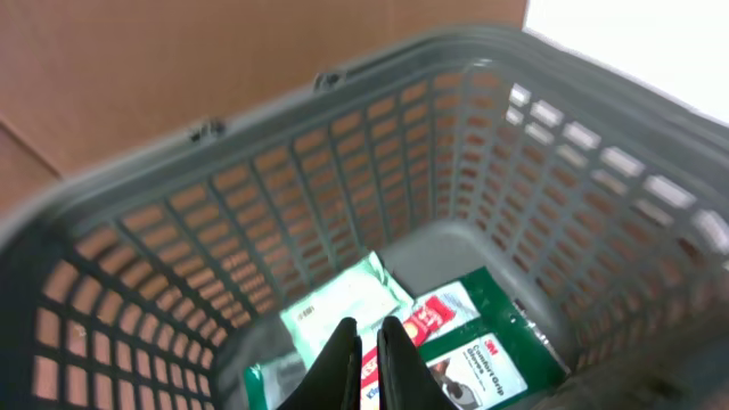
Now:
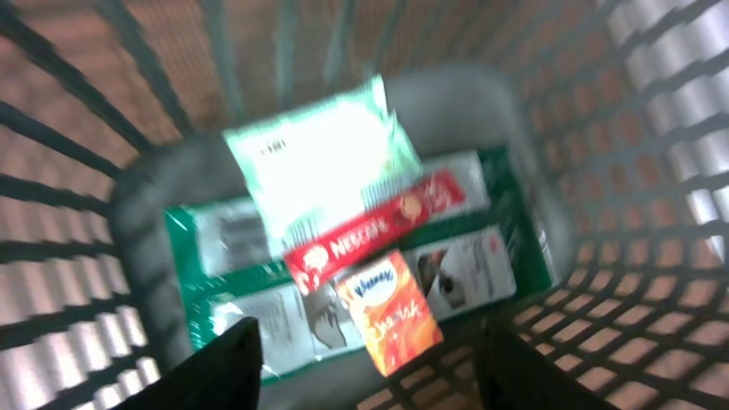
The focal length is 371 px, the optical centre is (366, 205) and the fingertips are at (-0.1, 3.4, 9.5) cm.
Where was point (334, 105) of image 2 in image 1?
[343, 276]
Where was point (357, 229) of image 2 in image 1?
[371, 357]
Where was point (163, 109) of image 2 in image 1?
[242, 307]
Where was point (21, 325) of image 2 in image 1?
out of view
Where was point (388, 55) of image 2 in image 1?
[368, 237]
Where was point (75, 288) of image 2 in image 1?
out of view
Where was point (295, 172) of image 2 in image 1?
[321, 325]
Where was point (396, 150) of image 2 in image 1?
[391, 294]
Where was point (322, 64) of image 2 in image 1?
[327, 259]
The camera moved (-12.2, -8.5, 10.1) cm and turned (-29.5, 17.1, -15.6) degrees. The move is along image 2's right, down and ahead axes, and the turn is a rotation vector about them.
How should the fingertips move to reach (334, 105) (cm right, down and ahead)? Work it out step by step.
In image 1: (343, 276)
Lens distortion: small
Corrected for the turn = (343, 276) rotated by (29.5, -17.1, 15.6) degrees = (229, 51)
Disparity in x = 229 - 334 = -105 px
Pixels from centre = 229 - 366 = -137 px
Depth = (focal length * move right - pixels from centre * move ahead) / disparity = (371 * (-12.2) - (-137) * 10.1) / (-105) = (-4526.2 - (-1383.7)) / (-105) = -3142.5 / (-105) = 29.9 cm
Right of the camera = (x - centre x) * depth / focal length = (334 - 366) * 29.9 / 371 = -2.6 cm
Down from the camera = (y - centre y) * depth / focal length = (105 - 205) * 29.9 / 371 = -8.1 cm
From the fingertips = (right, down, depth) - fingertips = (-2.6, -8.1, 29.9) - (-0.1, 3.4, 9.5) = (-2.5, -11.5, 20.4) cm
Would closing now pinch that exact spot? no
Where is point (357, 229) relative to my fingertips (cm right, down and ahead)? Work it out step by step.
In image 1: (371, 357)
Lens distortion: small
Corrected for the turn = (371, 357) rotated by (29.5, -17.1, 15.6) degrees = (245, 142)
Disparity in x = 245 - 357 = -112 px
Pixels from centre = 245 - 366 = -121 px
Depth = (focal length * move right - pixels from centre * move ahead) / disparity = (371 * (-12.2) - (-121) * 10.1) / (-112) = (-4526.2 - (-1222.1)) / (-112) = -3304.1 / (-112) = 29.5 cm
Right of the camera = (x - centre x) * depth / focal length = (357 - 366) * 29.5 / 371 = -0.7 cm
Down from the camera = (y - centre y) * depth / focal length = (229 - 205) * 29.5 / 371 = 1.9 cm
From the fingertips = (right, down, depth) - fingertips = (-0.7, 1.9, 29.5) - (-0.1, 3.4, 9.5) = (-0.6, -1.5, 20.0) cm
Would closing now pinch that exact spot? no
